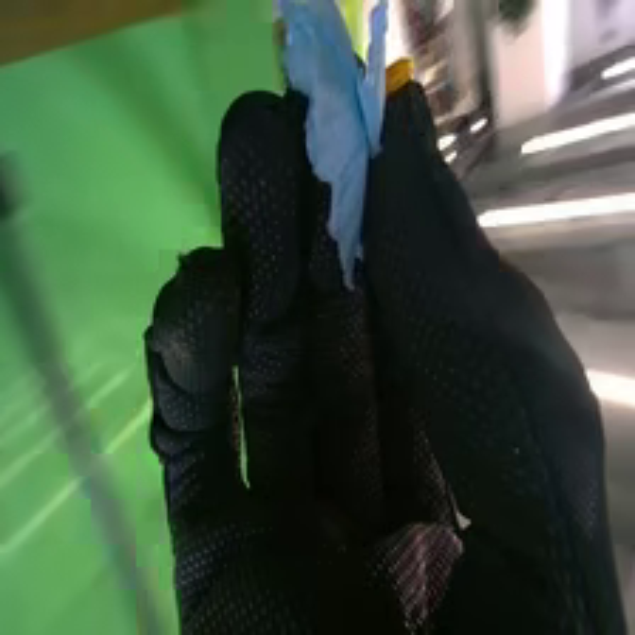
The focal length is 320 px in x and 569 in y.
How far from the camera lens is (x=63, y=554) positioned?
0.994 metres

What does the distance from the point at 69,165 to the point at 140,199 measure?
189mm

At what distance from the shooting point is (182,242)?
1.145 meters

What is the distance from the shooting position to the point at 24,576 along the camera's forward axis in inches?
36.65

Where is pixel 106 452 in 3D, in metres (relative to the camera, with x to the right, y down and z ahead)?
(-0.705, 0.254, 1.046)

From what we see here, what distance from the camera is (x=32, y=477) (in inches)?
36.98

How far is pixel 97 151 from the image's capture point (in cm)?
97.3

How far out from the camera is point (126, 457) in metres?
1.085

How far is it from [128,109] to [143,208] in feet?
0.580

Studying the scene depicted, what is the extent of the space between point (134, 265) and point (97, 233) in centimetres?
11.3

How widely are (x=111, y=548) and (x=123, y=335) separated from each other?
1.364ft

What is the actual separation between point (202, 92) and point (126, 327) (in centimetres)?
53.2

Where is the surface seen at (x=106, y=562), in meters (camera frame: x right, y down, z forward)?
(-0.725, 0.472, 1.074)

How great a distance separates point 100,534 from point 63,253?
0.528 metres

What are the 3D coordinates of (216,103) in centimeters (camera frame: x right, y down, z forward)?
(-38.5, -44.2, 118.5)

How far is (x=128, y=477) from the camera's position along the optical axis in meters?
1.093

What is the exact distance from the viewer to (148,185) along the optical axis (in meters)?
1.062

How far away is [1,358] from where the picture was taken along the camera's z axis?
893 millimetres
